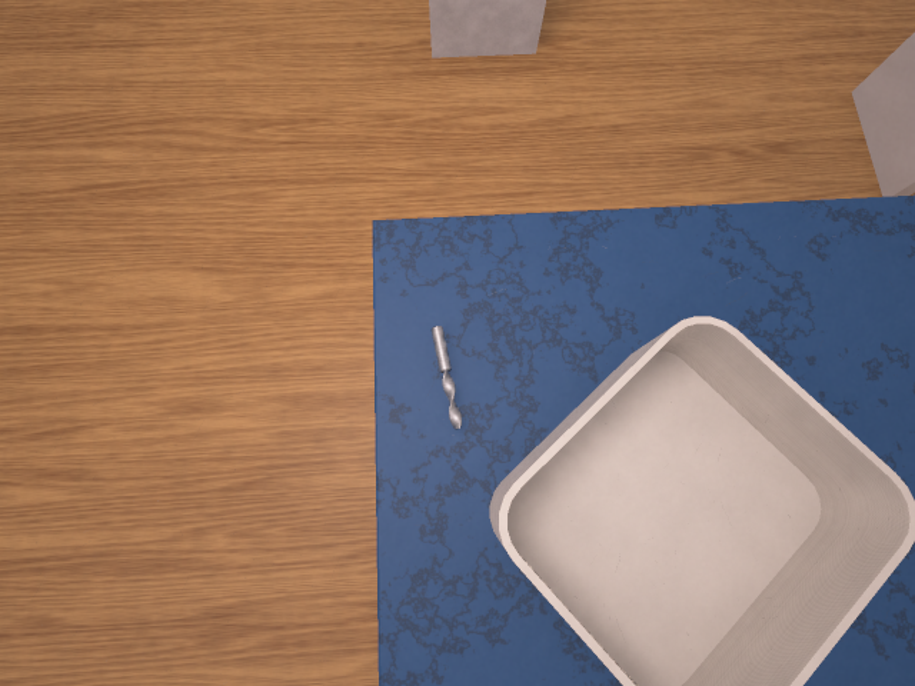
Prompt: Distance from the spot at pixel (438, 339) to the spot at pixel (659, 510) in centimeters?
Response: 22.8 cm.

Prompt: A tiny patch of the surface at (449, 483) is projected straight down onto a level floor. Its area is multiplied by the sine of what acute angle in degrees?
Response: 90°.

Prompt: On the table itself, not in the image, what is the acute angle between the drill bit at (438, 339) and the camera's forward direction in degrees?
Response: 14°.

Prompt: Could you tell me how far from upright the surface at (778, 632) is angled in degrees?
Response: 0°.

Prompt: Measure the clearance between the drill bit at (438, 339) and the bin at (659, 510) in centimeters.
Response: 5.4 cm.

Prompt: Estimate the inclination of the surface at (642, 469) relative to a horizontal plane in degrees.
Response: 0°.

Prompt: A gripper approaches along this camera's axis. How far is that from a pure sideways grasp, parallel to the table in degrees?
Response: 76°.

